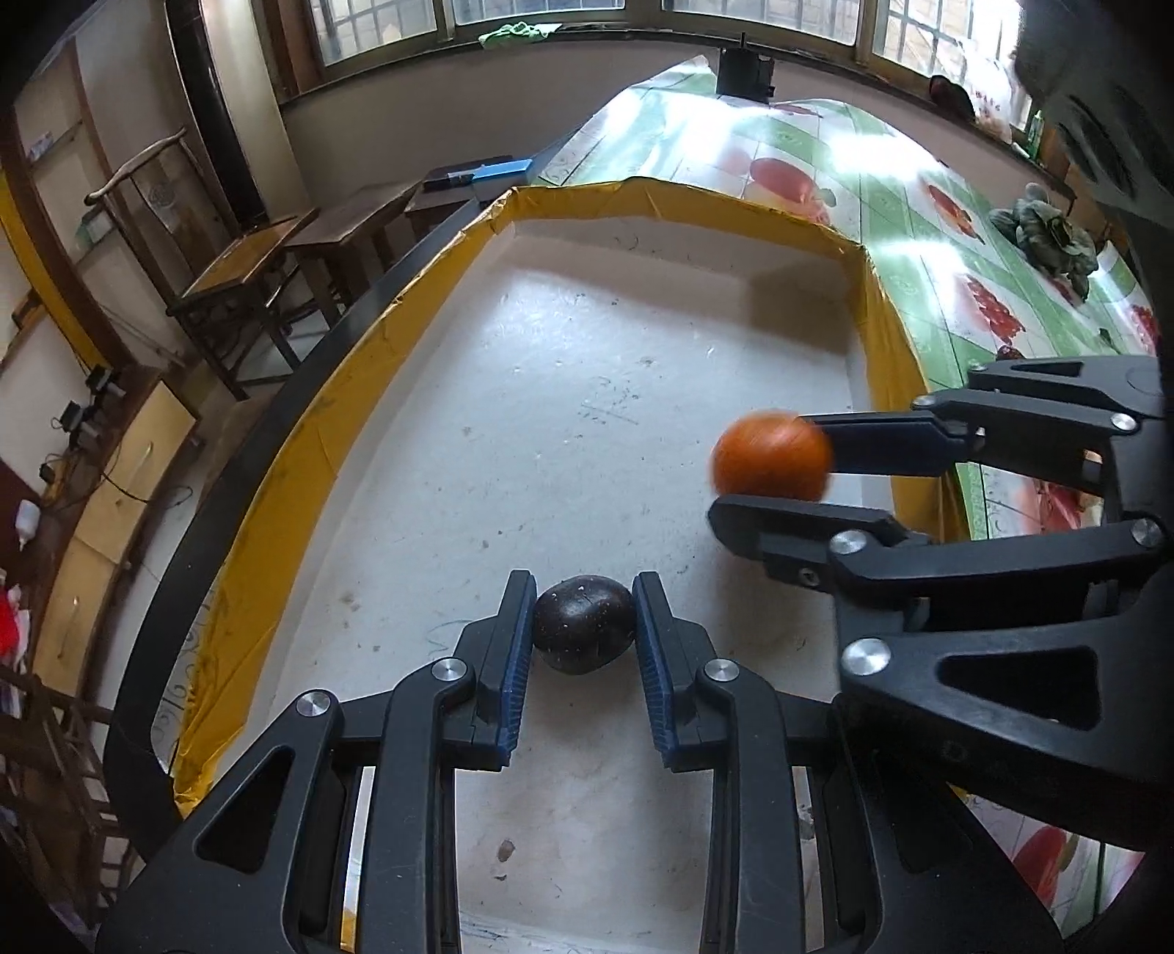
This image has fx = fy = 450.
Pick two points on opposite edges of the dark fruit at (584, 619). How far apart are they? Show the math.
Actual size ≈ 2.6 cm
Edge pixels: (584, 574), (584, 674)
Apparent size = 674 - 574 = 100 px
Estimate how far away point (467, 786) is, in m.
0.10
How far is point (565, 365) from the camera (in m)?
0.18
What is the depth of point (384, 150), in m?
1.17
